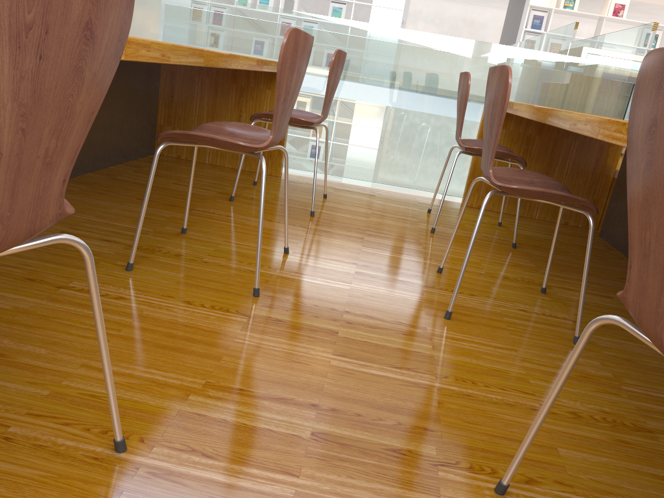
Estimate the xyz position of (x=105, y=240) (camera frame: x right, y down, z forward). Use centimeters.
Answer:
(-70, -3, 178)

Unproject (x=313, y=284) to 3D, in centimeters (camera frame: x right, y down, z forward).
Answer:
(-5, 10, 171)

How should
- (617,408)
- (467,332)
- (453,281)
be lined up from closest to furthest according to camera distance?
(617,408) → (467,332) → (453,281)

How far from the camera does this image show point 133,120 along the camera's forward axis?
2.91m

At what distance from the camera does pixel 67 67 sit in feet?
1.86

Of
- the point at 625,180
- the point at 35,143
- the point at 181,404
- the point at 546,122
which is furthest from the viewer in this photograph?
the point at 625,180

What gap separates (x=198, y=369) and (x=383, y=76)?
7.79 feet

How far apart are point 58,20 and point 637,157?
644 millimetres

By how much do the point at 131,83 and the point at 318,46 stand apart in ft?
3.26

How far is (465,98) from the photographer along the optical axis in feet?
7.87

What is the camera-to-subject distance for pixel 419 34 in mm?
7462

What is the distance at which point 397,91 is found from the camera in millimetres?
3156

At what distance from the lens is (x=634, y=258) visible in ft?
2.25

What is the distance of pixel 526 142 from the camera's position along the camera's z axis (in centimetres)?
313

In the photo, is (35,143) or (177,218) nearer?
(35,143)

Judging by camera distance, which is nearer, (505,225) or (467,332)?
(467,332)

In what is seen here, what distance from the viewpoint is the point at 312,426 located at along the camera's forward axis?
1.03m

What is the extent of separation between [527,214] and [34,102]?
9.94 feet

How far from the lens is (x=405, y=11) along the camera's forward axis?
10455 mm

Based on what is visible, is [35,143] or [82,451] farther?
[82,451]

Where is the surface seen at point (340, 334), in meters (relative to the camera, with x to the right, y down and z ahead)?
(0.02, 0.21, 1.41)

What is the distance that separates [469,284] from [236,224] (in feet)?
2.90

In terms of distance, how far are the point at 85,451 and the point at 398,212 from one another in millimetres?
2133
